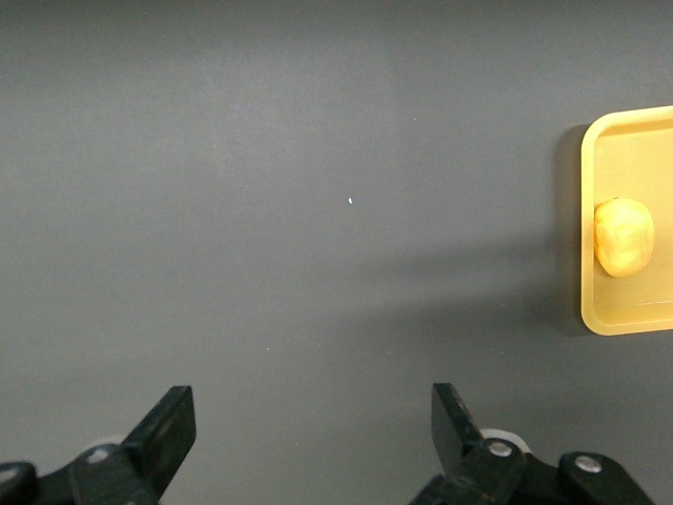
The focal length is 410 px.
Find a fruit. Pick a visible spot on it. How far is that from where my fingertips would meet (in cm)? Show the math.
Where the fingertips would meet: pixel (314, 411), depth ≈ 16.4 cm
Fruit: pixel (623, 221), depth ≈ 45.3 cm
Ahead = object depth − fingertip depth = 45.3 − 16.4 = 28.9 cm
Right of the fingertips ≈ 32.8 cm
Down from the fingertips ≈ -10.2 cm
Distance = √(ahead² + right² + down²) = √(28.9² + 32.8² + (-10.2)²) = 44.9 cm
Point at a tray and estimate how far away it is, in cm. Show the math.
Position in the image: (627, 146)
Edge pixels: (626, 112), (626, 332)
Span in pixels = 332 − 112 = 220 px
Actual span ≈ 26.6 cm
Depth = focal length × actual span ÷ span in pixels = 410 × 26.6 ÷ 220 = 49.6 cm
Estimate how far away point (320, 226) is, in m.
0.504
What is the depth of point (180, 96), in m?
0.475
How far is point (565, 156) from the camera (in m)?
0.487
